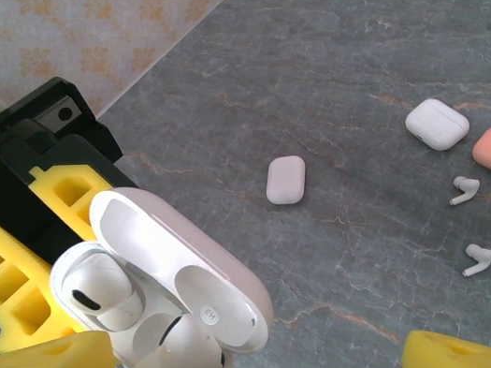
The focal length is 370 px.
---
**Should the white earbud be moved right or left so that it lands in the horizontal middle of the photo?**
right

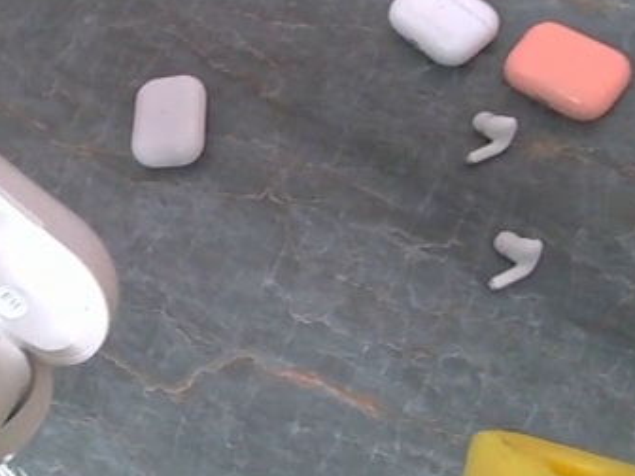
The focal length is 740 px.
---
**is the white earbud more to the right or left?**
right

